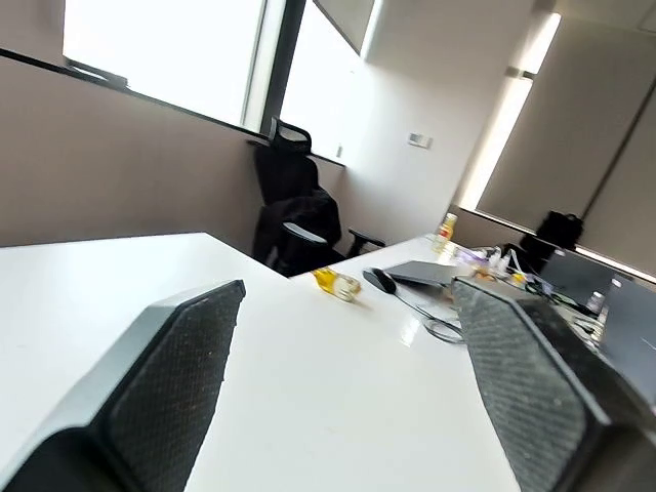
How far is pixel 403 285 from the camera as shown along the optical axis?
858 mm

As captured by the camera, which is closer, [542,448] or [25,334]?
[542,448]

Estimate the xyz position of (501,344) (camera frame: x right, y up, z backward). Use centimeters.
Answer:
(3.8, -1.8, -7.2)

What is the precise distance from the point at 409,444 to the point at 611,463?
0.346 m

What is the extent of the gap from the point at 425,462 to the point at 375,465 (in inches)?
2.49

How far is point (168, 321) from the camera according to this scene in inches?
2.59

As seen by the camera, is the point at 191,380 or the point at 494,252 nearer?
the point at 191,380

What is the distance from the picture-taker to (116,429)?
0.049 m

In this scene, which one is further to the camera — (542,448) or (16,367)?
(16,367)

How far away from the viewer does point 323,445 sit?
30.6 cm

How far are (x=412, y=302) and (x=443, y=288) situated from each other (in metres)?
0.249

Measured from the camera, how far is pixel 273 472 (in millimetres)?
265

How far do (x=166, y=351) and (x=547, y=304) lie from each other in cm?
8.2

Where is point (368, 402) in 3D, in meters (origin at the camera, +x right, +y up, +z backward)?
(0.036, -0.167, -0.383)

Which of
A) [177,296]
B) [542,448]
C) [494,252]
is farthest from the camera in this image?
[494,252]

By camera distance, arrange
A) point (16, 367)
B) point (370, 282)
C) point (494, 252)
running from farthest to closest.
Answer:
point (494, 252) > point (370, 282) > point (16, 367)

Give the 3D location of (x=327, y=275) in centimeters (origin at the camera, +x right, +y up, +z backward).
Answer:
(-2.4, -1.7, -62.0)

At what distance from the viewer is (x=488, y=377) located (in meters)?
0.078

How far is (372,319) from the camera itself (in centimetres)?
59.8

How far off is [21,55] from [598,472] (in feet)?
4.216

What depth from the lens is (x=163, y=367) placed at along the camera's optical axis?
0.061 m

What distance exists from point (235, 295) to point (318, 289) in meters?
0.540

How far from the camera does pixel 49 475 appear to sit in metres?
0.043
